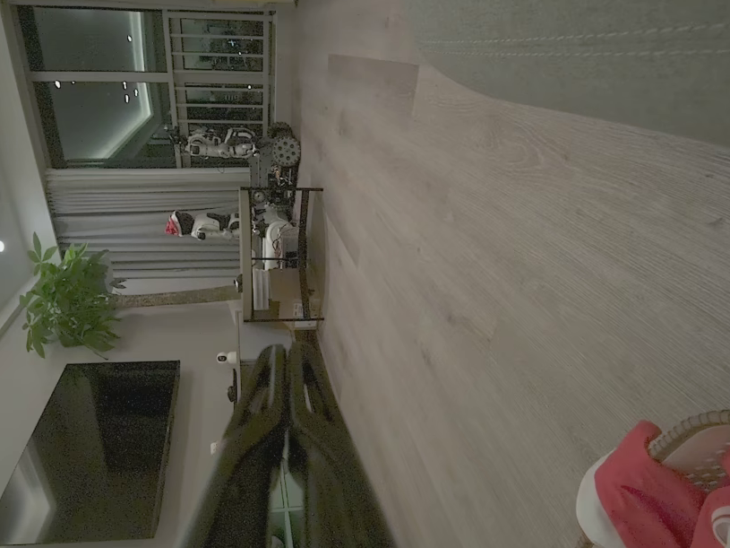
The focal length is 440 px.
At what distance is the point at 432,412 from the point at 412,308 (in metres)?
0.284

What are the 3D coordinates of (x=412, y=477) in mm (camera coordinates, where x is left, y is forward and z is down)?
(-138, 1359, 606)

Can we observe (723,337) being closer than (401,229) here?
Yes

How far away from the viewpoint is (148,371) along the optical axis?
2566mm

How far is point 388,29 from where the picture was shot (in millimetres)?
1417

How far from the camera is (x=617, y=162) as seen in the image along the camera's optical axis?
2.086ft

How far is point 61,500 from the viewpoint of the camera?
179.4cm

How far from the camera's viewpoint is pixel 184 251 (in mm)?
3763

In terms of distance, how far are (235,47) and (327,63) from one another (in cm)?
168.2

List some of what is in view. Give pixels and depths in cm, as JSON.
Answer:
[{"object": "basket", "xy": [715, 422], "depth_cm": 36.8}, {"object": "black TV", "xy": [97, 448], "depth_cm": 204.8}, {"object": "plant", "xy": [65, 298], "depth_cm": 280.8}]

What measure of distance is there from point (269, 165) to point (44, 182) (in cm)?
207.7

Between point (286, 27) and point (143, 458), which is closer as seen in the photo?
point (143, 458)

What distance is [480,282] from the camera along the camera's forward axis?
3.161 ft

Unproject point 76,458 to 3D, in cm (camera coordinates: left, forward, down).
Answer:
(142.3, 198.7, 92.4)

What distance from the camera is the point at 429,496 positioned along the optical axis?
124.4 cm

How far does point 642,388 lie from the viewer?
0.610m

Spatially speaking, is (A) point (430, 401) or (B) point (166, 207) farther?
(B) point (166, 207)

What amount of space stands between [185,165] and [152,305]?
1516 millimetres
